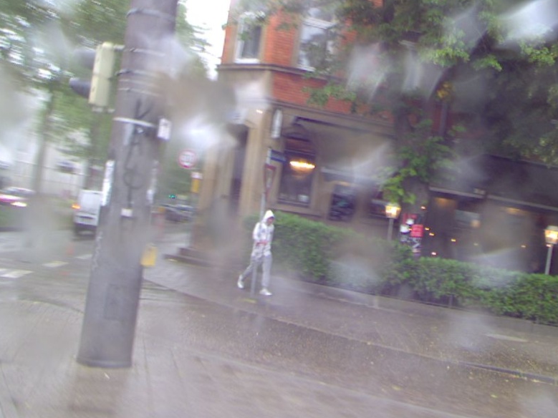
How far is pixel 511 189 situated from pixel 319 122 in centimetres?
558

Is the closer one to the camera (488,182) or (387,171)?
(387,171)

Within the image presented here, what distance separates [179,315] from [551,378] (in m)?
5.79

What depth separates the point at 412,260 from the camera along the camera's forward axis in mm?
15528

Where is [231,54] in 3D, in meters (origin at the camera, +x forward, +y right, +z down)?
(20.66, -1.38, -4.33)

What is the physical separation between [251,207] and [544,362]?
32.0 ft

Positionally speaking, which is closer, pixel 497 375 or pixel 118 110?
pixel 118 110

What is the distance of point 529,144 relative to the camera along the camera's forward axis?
15.0 m

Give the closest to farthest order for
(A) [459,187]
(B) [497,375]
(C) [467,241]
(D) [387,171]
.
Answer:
(B) [497,375] < (D) [387,171] < (A) [459,187] < (C) [467,241]

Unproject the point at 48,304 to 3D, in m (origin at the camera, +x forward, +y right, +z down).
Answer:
(9.61, -3.10, 1.24)

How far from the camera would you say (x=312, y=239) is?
54.4ft

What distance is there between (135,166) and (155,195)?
0.35 m

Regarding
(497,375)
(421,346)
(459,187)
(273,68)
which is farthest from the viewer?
(273,68)

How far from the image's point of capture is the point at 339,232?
16.3m

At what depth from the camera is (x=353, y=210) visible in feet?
66.8

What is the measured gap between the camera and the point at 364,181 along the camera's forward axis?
56.3ft

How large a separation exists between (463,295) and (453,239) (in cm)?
633

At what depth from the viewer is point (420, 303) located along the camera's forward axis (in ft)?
50.8

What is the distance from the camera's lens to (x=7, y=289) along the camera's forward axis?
10685 millimetres

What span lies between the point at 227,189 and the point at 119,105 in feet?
47.5

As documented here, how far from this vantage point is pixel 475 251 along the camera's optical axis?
842 inches

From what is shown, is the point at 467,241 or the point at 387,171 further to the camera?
the point at 467,241

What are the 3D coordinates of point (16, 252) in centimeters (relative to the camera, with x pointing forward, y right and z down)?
(1714, -629, 101)
